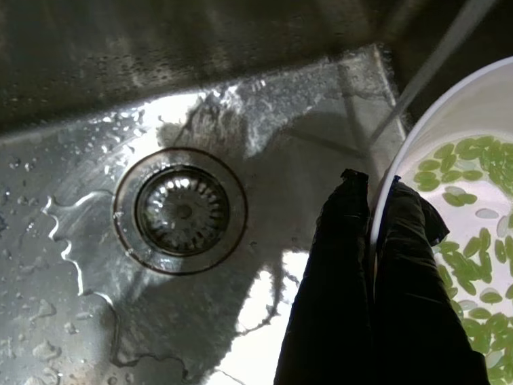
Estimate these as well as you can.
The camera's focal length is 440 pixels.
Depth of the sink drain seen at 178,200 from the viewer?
16 inches
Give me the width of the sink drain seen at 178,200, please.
5 inches
